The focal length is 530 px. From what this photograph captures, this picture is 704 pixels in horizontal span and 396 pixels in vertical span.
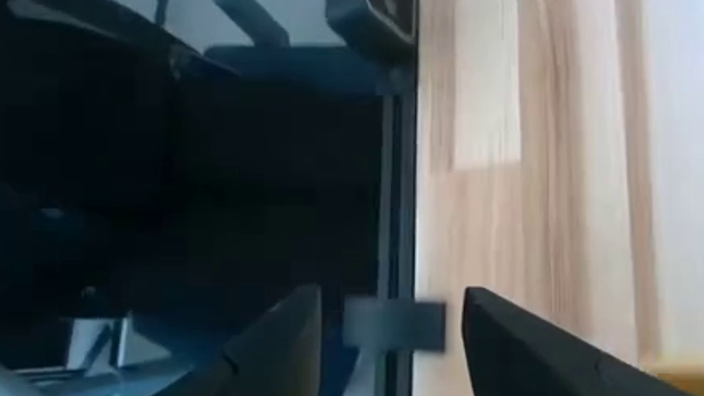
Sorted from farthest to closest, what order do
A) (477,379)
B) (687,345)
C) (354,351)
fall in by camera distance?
(354,351) > (687,345) > (477,379)

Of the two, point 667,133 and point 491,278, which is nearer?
point 667,133

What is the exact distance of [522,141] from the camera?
239 millimetres

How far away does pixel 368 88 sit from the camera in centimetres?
29.8

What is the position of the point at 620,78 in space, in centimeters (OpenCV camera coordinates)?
(11.2, -5.0, 22.1)

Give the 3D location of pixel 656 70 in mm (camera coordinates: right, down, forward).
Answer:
(123, -51, 214)

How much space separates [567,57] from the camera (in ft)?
0.773

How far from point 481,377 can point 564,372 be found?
27mm

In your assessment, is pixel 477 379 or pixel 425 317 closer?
pixel 477 379

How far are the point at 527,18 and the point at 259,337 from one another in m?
0.224

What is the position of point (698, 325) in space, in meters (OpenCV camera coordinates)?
(0.124, 0.046, 0.187)

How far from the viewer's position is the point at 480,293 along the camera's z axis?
0.333ft

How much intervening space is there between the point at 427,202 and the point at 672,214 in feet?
0.339

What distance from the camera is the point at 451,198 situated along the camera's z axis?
0.252 meters

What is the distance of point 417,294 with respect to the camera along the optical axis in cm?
25.0

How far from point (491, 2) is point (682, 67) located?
0.305 feet

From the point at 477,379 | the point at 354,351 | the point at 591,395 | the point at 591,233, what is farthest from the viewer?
the point at 354,351

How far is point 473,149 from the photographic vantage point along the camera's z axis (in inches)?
9.88

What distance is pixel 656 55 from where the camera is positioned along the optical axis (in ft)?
0.707

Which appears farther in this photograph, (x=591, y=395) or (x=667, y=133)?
(x=667, y=133)

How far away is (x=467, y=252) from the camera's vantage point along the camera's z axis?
24.1 cm

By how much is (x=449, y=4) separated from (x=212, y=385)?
0.838ft
